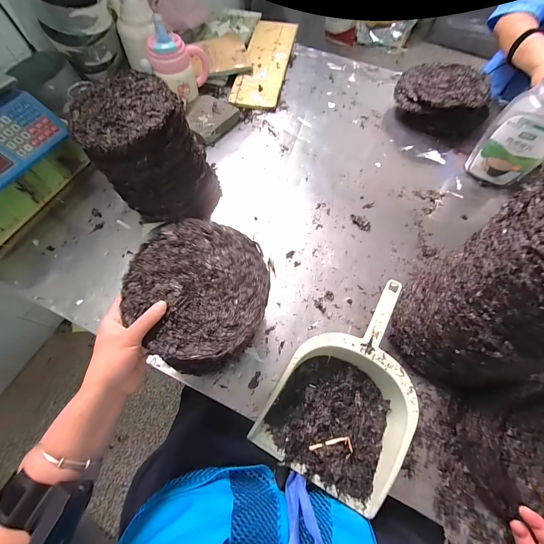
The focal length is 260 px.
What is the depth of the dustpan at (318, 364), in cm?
45.5
